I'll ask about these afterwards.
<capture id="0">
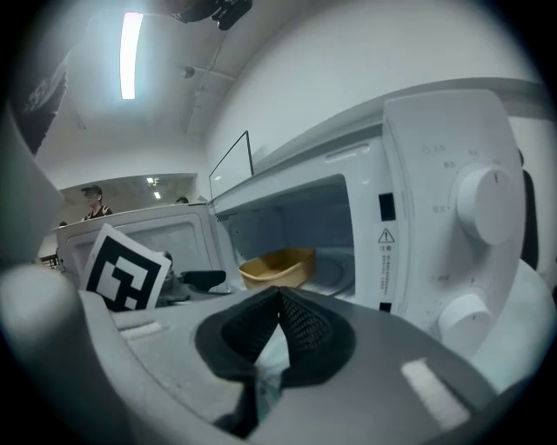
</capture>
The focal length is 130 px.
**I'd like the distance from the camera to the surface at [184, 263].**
0.248 metres.

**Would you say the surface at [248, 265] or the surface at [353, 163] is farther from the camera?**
The surface at [248, 265].

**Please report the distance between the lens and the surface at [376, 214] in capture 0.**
0.100 metres.

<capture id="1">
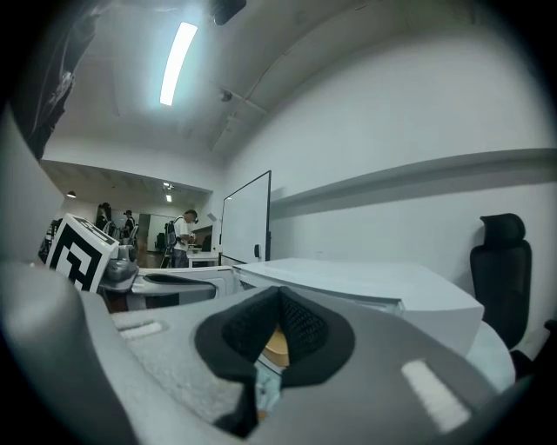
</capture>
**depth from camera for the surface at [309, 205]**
1.184 metres.

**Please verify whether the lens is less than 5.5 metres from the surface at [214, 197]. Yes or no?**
Yes.

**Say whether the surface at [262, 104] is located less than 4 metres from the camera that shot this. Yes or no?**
Yes.

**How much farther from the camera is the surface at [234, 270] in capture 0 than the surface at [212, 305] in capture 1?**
0.251 metres.

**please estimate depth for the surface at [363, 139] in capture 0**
0.092 metres.

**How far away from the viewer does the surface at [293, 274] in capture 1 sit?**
0.267 metres.

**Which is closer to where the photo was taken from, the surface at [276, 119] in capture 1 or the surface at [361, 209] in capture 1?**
The surface at [361, 209] in capture 1.

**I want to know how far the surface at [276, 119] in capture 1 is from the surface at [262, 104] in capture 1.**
0.469 metres.

